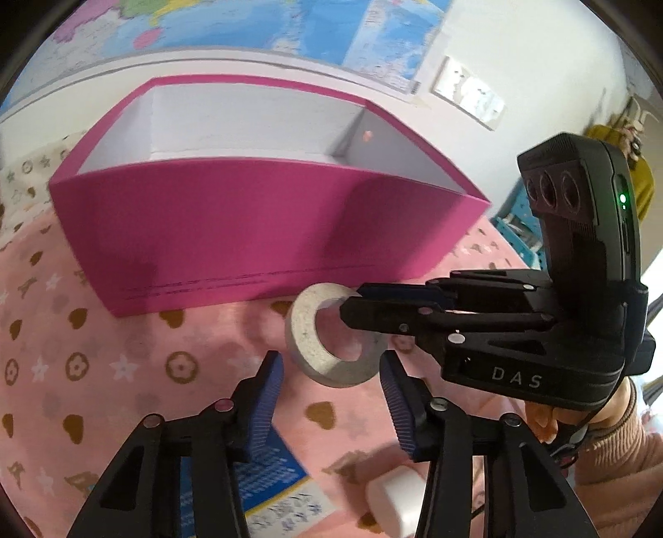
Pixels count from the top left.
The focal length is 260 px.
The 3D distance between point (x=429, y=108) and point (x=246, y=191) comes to 45.2 centimetres.
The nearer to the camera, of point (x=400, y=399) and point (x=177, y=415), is point (x=400, y=399).
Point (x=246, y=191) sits 10.0 centimetres from the camera.
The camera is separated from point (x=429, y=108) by 36.1 centimetres.
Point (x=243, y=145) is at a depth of 28.5 centimetres.
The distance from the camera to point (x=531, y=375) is 6.8 centimetres.
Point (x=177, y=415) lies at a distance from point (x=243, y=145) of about 31.7 centimetres.
